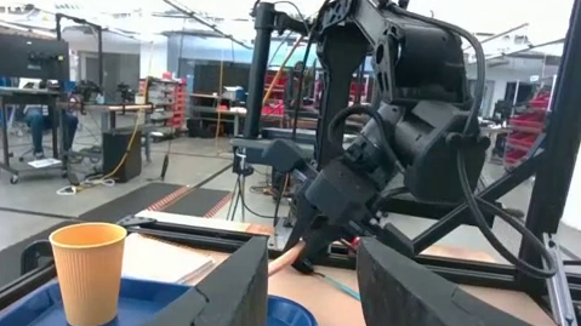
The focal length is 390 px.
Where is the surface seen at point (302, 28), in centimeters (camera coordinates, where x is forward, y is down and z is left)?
(114.0, -38.2, -3.3)

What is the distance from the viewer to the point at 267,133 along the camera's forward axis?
4.002 ft

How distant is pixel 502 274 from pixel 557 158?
0.710ft

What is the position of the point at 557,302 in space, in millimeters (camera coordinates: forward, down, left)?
(567, 203, -387)

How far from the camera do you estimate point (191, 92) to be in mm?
5245

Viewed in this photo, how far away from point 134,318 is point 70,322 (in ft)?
0.246

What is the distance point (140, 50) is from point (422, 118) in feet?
18.043

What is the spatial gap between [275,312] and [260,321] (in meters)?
0.481

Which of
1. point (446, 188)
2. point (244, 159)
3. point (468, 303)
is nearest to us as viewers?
point (468, 303)

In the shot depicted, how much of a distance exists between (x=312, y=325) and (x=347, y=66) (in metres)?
0.367

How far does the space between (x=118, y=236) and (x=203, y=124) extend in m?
4.956

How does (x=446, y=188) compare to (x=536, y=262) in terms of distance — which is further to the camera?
(x=536, y=262)

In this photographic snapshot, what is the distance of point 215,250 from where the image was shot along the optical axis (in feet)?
2.421

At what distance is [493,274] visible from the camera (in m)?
0.668

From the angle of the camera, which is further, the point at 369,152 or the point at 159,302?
the point at 159,302

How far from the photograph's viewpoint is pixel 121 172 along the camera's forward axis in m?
3.796

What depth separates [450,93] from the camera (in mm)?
360

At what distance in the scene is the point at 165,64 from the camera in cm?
531.8

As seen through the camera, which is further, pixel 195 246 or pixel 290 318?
pixel 195 246

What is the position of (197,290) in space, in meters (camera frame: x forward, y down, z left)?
(0.070, 0.023, 0.017)

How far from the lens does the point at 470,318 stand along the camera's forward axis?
0.204 ft

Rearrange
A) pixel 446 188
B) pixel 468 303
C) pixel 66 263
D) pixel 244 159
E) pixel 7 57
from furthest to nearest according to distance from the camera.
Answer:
pixel 7 57, pixel 244 159, pixel 66 263, pixel 446 188, pixel 468 303

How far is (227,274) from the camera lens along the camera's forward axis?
0.259 ft
